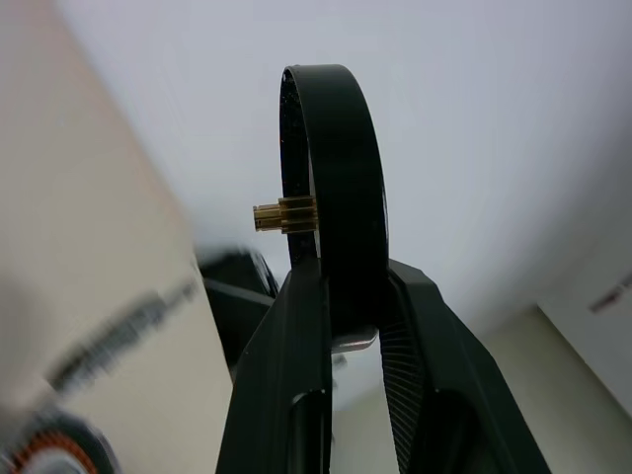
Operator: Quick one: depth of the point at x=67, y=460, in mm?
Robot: ~185 millimeters.
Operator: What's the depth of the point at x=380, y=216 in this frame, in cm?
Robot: ~8.1 centimeters.
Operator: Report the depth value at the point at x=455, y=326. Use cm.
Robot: ~6.7 centimeters.
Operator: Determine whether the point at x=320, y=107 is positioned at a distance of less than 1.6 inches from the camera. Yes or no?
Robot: No.
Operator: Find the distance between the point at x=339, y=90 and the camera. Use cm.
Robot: ~9.1 centimeters.
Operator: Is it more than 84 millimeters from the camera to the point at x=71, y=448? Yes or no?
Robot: Yes.
